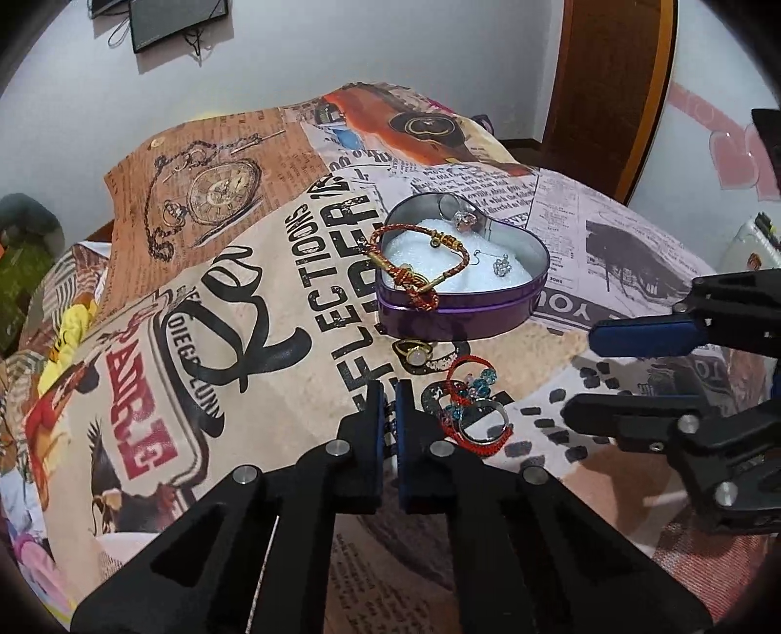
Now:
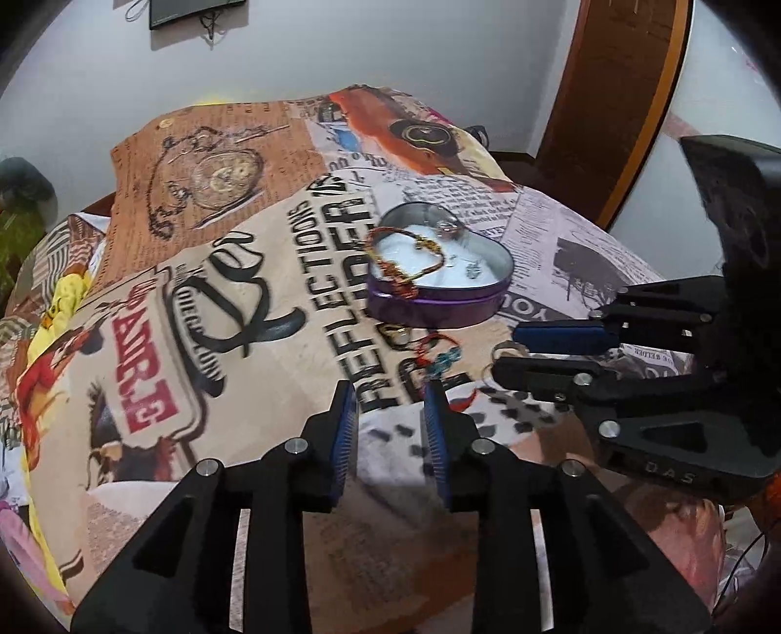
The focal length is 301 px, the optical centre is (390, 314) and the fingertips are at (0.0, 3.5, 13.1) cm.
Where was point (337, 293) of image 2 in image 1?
[345, 307]
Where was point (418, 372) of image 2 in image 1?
[447, 399]
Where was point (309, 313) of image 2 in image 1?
[314, 335]
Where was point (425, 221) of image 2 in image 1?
[440, 214]
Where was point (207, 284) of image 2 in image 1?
[202, 308]
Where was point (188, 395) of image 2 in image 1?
[186, 435]
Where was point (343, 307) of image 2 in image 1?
[353, 325]
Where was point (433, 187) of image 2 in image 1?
[444, 176]
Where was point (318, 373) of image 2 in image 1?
[327, 414]
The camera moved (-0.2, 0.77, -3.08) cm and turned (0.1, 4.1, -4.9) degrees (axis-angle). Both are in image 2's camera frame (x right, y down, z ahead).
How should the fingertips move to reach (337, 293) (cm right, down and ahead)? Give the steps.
Match in image 1: (345, 307)
Lens distortion: small
Corrected for the turn = (345, 307) rotated by (-0.1, -4.1, 4.9) degrees = (323, 303)
Parallax in x = 323 - 337 = -14 px
Pixels from centre = 323 - 390 = -67 px
Depth = (focal length * move right - pixels from centre * move ahead) / parallax = (301 * (-0.2) - (-67) * (-3.08)) / (-14) = (-60.2 - 206.36) / (-14) = -266.56 / (-14) = 19.0 cm
Right of the camera = (x - centre x) * depth / focal length = (337 - 390) * 19.0 / 301 = -3.3 cm
Down from the camera = (y - centre y) * depth / focal length = (293 - 314) * 19.0 / 301 = -1.3 cm
Offset = (right, down, depth) - fingertips = (-3.3, -1.3, 19.0) - (0.0, 3.5, 13.1) = (-3.3, -4.8, 5.9) cm
If I closed now, would that point be between the fingertips? no
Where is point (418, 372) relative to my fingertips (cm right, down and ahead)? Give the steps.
Match in image 1: (447, 399)
Lens distortion: small
Corrected for the turn = (447, 399) rotated by (-0.1, -4.1, 4.9) degrees = (418, 402)
Parallax in y = 402 - 372 = 30 px
Pixels from centre = 402 - 314 = 88 px
Depth = (focal length * move down - pixels from centre * move ahead) / parallax = (301 * 0.77 - 88 * (-3.08)) / 30 = (231.77 - (-271.04)) / 30 = 502.81 / 30 = 16.8 cm
Right of the camera = (x - centre x) * depth / focal length = (418 - 390) * 16.8 / 301 = 1.6 cm
Down from the camera = (y - centre y) * depth / focal length = (372 - 314) * 16.8 / 301 = 3.2 cm
Offset = (right, down, depth) - fingertips = (1.6, 3.2, 16.8) - (0.0, 3.5, 13.1) = (1.6, -0.3, 3.7) cm
If I closed now, would that point be between the fingertips? no
